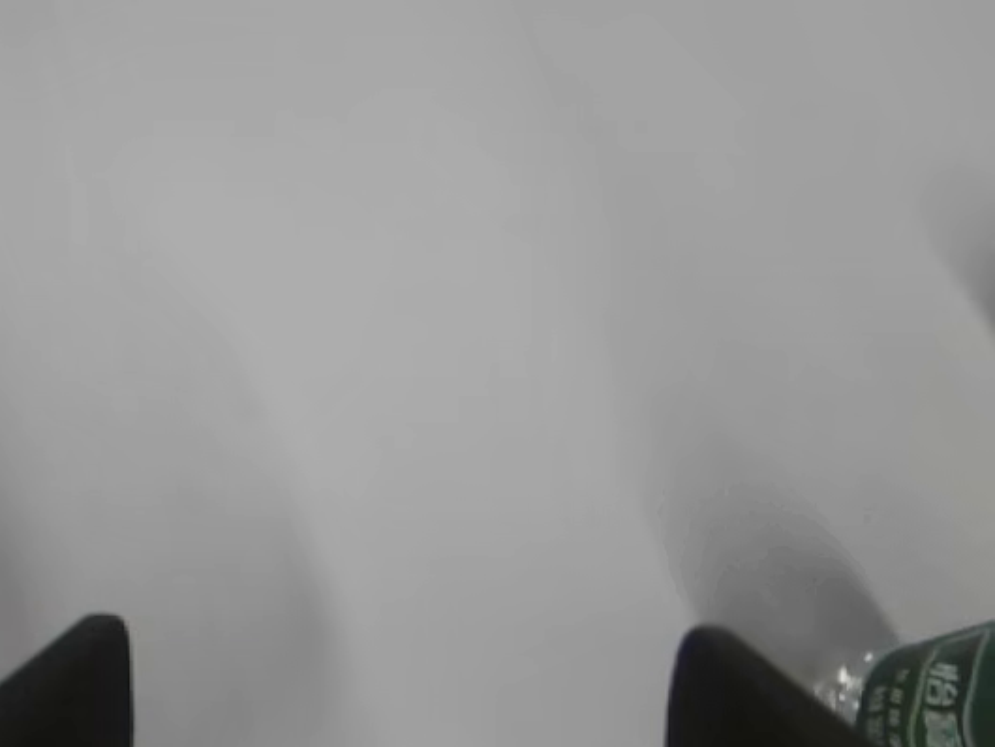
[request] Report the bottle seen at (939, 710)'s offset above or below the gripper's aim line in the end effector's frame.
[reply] Down 7.3 cm.
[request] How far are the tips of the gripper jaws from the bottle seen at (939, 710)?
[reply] 17.0 cm.
